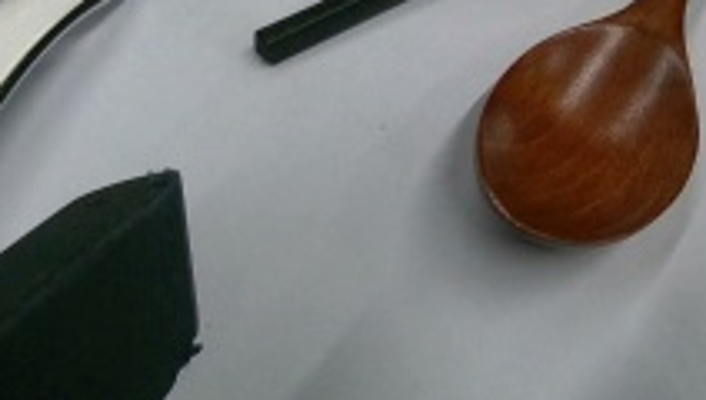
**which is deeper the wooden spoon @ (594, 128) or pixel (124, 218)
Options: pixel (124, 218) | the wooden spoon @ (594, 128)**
the wooden spoon @ (594, 128)

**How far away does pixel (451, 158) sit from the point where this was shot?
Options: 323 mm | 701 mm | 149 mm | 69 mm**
149 mm

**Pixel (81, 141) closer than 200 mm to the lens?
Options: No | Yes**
Yes

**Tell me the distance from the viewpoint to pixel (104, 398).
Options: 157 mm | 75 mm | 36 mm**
75 mm

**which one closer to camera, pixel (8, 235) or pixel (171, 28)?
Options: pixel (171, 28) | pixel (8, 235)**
pixel (8, 235)

